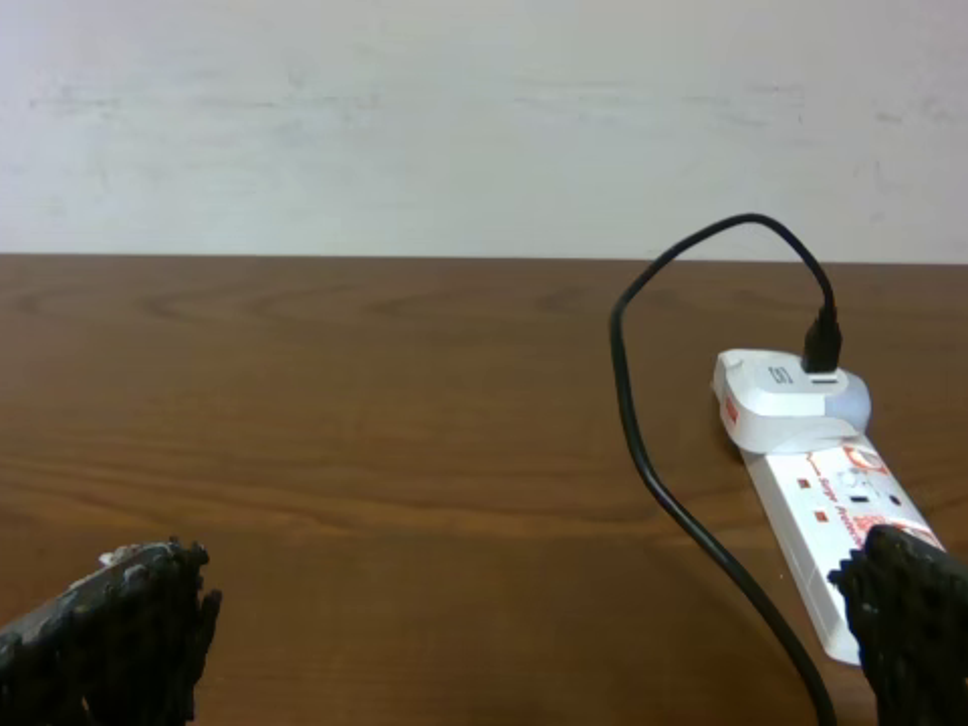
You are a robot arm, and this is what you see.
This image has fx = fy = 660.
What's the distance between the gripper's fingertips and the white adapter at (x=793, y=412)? 0.273m.
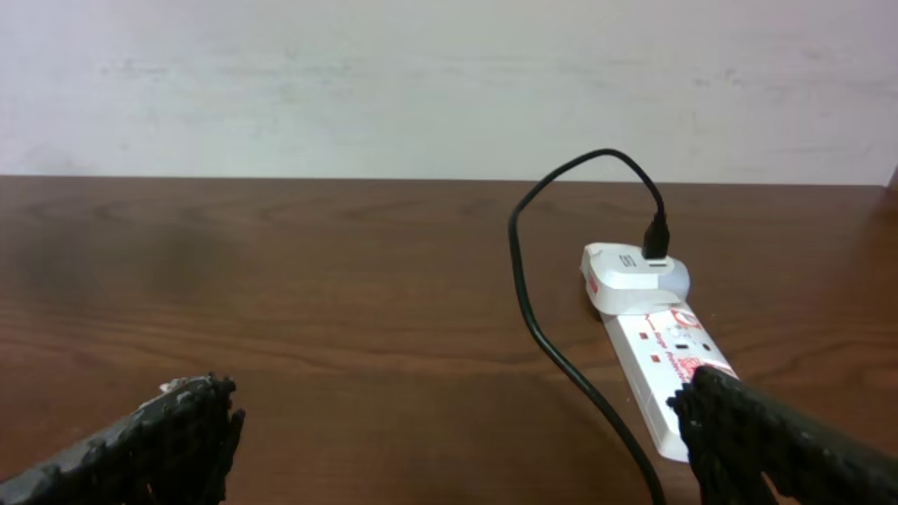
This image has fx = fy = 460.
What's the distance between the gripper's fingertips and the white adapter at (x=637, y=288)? 0.272m.
